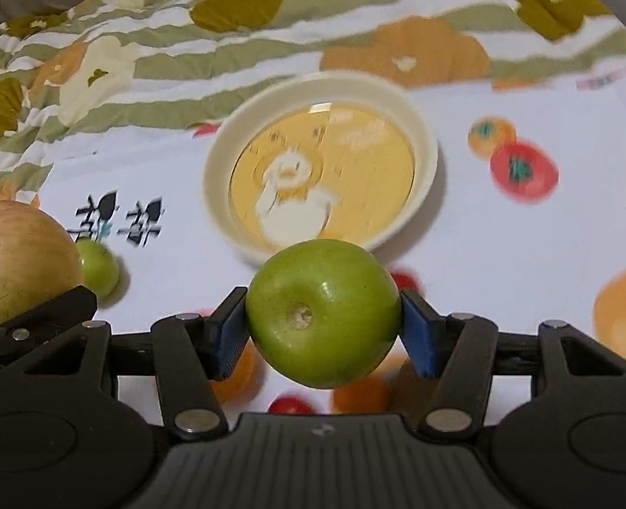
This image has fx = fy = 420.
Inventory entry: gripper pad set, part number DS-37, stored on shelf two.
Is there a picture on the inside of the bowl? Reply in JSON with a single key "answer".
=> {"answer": "yes"}
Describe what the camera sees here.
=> A black gripper with blue pads holds a round green fruit above a white printed cloth. Behind it is a pale, shallow bowl with a yellow inside and a white cartoon figure. A floral blanket with green and white stripes lies at the back, and part of a larger round, yellowish-brown object shows at the left edge.
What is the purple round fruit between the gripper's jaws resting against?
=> The round fruit between the jaws is green, not purple, and it is held by the blue pads on either side.
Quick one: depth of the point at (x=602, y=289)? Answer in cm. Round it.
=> About 26 cm.
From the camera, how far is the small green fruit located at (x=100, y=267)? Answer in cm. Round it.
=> About 34 cm.
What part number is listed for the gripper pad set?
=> DS-37
